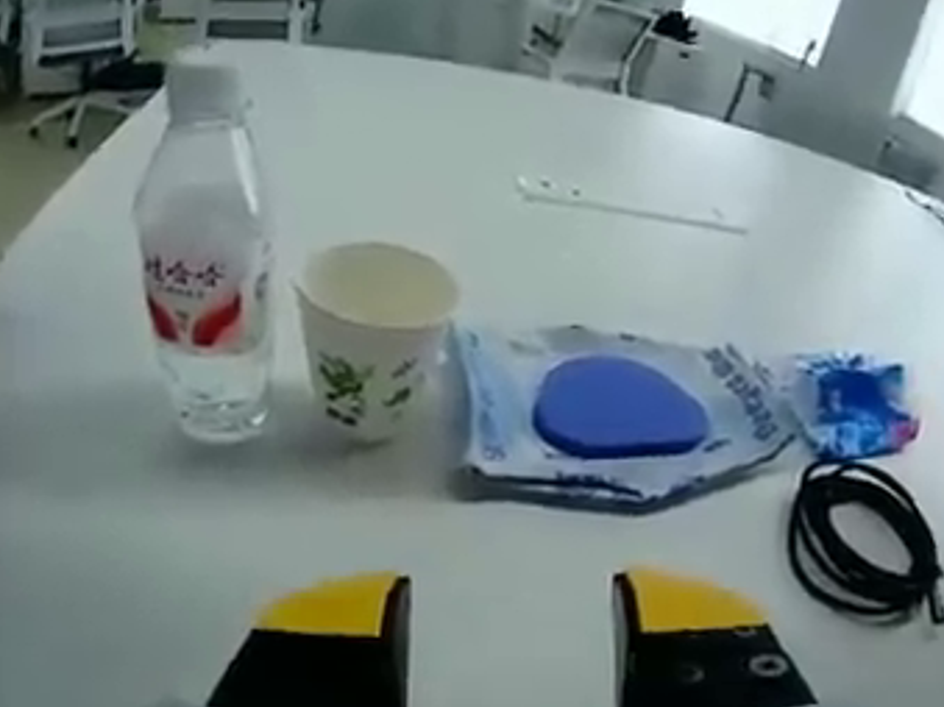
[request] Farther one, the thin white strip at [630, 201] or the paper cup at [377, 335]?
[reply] the thin white strip
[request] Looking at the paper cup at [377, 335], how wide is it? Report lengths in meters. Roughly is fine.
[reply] approx. 0.06 meters
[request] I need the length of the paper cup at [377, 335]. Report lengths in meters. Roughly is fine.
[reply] approx. 0.09 meters
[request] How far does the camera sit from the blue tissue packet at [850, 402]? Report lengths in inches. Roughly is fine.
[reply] approx. 16 inches
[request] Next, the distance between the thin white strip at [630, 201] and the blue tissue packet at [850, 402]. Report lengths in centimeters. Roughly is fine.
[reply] approx. 34 centimeters
